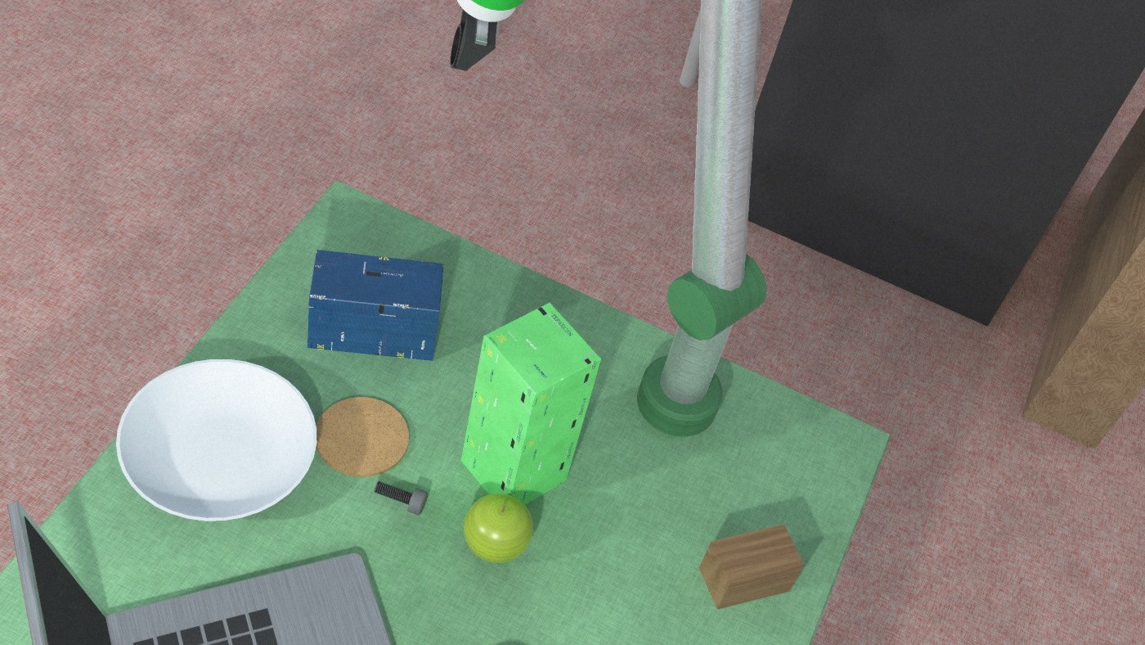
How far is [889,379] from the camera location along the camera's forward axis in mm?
2361

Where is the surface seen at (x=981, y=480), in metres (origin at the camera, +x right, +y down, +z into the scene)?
(0.636, 0.246, 2.261)

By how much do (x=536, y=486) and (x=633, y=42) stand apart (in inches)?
63.50

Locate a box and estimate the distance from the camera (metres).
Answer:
[528,404], 1.211 metres

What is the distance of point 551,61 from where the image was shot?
2717 millimetres

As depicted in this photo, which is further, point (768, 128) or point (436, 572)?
point (768, 128)

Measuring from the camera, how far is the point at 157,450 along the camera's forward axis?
131.7cm

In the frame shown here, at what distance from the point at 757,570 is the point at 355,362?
0.438m

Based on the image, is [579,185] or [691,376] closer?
[691,376]

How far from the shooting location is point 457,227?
2.417 metres

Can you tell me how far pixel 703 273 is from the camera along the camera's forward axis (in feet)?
4.207

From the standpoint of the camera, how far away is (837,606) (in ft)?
6.817

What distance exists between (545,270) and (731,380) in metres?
0.939

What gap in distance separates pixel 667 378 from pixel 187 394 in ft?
1.481

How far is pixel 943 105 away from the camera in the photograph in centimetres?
220.3

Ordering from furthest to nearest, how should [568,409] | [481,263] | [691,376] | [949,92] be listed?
1. [949,92]
2. [481,263]
3. [691,376]
4. [568,409]

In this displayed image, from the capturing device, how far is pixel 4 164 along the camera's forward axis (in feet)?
7.696

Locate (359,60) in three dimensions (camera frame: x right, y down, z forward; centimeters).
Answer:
(-38.6, -47.5, 263.5)
